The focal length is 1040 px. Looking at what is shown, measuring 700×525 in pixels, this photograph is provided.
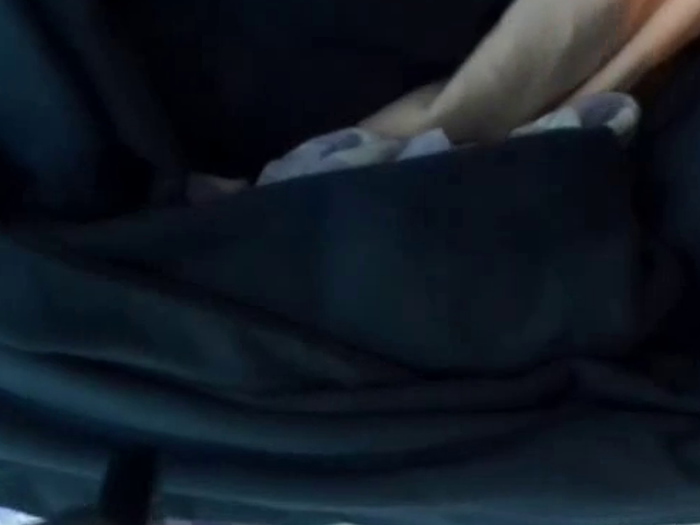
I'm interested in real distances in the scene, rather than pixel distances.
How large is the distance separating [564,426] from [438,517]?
3.5cm

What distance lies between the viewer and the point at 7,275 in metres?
0.196

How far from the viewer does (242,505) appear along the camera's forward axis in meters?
0.244

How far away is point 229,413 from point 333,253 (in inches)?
1.58

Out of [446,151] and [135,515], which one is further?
[446,151]

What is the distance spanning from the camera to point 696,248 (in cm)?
23.7

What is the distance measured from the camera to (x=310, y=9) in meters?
0.216

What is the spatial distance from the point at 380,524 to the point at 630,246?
8.4 centimetres

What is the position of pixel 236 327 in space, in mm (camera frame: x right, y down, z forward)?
(-23, 13, 206)

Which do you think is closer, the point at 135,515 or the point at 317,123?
the point at 135,515

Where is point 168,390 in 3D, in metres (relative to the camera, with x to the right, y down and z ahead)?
(-0.038, 0.027, 0.217)

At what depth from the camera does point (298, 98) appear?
225mm

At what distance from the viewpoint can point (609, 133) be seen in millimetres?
230

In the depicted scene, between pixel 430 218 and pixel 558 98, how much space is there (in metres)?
0.055

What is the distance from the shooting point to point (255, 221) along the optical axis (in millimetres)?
207

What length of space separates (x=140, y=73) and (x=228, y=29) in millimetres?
21

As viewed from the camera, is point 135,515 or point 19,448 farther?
point 19,448

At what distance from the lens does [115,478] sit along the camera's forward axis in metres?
0.137

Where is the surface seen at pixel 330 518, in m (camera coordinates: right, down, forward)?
(-0.005, 0.063, 0.253)

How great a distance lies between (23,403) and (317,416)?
74 millimetres

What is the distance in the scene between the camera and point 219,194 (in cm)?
21.8
